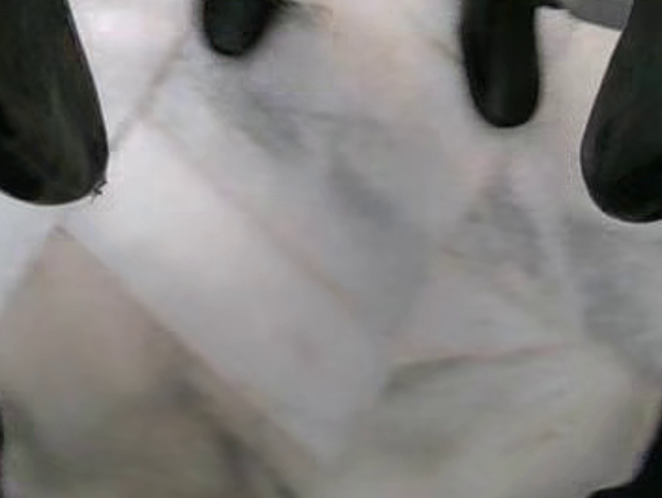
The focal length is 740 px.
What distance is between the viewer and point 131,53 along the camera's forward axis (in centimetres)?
59.7

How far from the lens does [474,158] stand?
63.8 centimetres

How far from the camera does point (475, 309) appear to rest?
65.3cm

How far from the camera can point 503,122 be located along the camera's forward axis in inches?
24.40

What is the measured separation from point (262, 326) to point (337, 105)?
19.6 cm

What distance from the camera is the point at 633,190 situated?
0.090 meters

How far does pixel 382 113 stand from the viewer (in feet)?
2.050

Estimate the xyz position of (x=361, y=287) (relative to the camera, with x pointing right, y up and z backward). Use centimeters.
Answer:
(2.5, -3.3, -64.0)

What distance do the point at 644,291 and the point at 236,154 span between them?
38.1cm

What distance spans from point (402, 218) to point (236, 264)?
147mm

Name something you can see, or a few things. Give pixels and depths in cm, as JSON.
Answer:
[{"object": "marble floor", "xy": [296, 354], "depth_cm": 64.1}]

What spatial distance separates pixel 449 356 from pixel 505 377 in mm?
55

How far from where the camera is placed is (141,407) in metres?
0.629

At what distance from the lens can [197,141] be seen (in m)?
0.610

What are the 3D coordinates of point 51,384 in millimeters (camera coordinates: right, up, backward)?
(-234, -113, -618)
